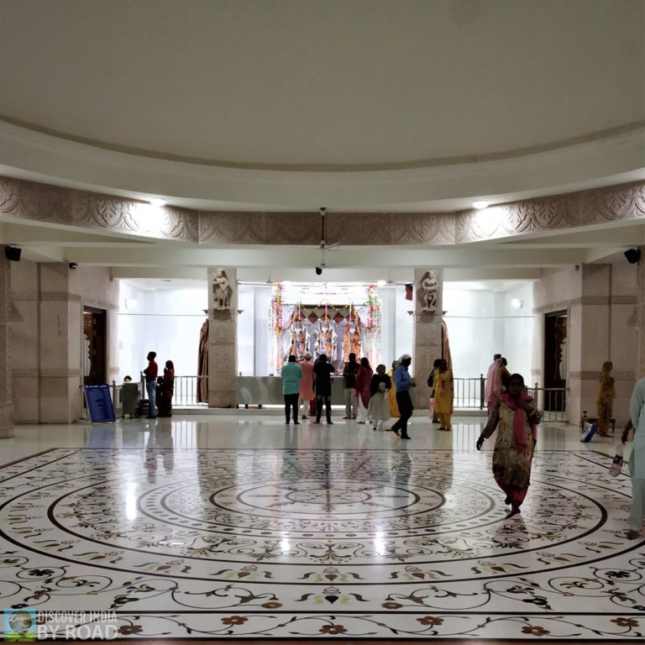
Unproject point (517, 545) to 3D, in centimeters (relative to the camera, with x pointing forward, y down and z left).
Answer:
(486, 157, -138)

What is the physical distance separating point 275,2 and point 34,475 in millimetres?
5392

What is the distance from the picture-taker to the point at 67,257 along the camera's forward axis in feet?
43.0

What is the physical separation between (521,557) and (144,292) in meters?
16.3

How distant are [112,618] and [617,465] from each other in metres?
3.95

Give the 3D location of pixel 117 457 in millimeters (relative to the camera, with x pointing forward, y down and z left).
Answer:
(8672, 1693, 2568)

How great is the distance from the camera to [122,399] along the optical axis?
45.8 ft

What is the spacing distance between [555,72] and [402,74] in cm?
131

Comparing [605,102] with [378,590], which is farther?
[605,102]

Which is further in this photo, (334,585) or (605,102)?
(605,102)

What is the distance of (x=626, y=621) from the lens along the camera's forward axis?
139 inches

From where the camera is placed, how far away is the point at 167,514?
568 centimetres

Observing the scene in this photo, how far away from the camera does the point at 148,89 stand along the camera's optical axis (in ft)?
20.9

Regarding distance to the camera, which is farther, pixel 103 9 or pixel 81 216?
pixel 81 216

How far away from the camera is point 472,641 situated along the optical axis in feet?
10.8

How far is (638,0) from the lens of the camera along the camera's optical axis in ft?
15.4

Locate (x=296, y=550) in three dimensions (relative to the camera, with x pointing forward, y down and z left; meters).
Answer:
(4.69, 1.55, 0.18)

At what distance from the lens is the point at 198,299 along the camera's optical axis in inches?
765

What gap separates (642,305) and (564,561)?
733 centimetres

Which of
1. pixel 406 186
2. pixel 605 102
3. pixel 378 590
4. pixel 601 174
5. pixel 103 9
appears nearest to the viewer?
pixel 378 590

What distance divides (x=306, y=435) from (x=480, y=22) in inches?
293

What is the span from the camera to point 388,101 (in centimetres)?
667

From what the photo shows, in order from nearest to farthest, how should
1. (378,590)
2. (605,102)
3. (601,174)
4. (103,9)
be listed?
1. (378,590)
2. (103,9)
3. (605,102)
4. (601,174)
